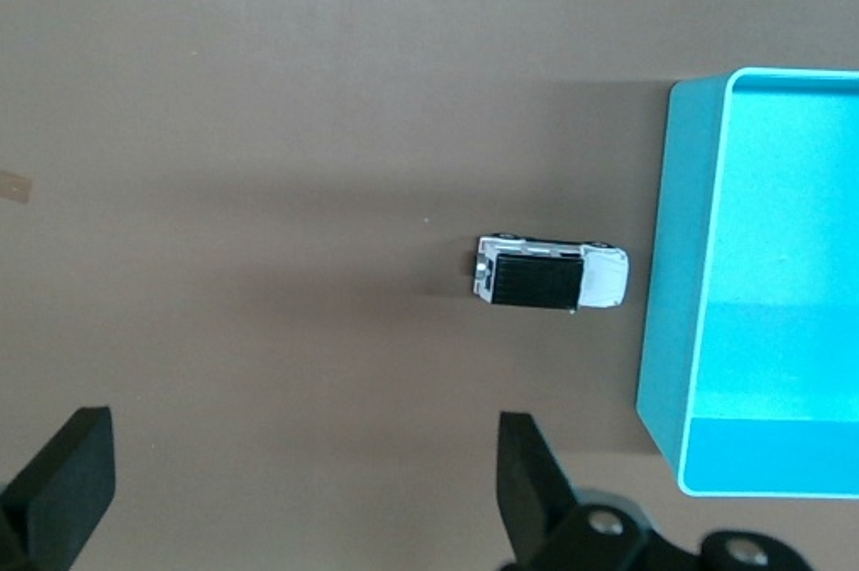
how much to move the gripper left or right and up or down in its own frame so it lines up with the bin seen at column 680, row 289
It's 26.5 cm to the right and 5.6 cm down.
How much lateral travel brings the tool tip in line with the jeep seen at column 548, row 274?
16.7 cm to the right or so.
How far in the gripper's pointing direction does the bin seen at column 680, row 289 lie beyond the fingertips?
33.2 cm.
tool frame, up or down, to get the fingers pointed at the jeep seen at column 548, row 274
Move the gripper down.
